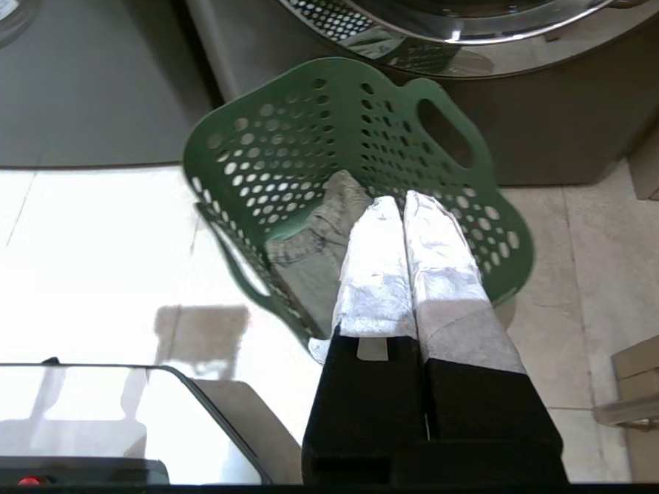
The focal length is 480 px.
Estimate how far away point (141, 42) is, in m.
0.65
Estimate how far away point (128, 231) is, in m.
0.86
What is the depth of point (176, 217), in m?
0.87
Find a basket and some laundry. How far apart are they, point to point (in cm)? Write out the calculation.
Basket: pixel (330, 124), depth ≈ 71.5 cm
Laundry: pixel (316, 251), depth ≈ 79.5 cm
Offset in the image plane ≈ 19.6 cm
Depth offset = 79.5 - 71.5 = 8.0 cm
Distance = √(offset in the image plane² + depth offset²) = √(19.6² + 8.0²) = 21.2 cm
